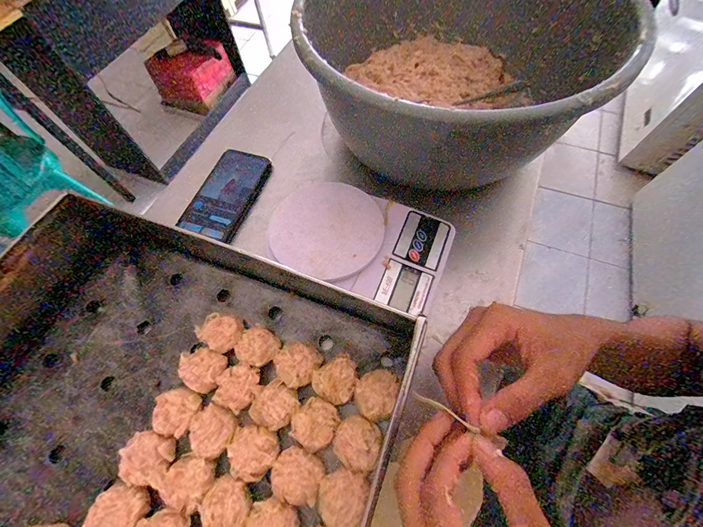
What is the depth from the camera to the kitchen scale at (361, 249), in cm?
37.3
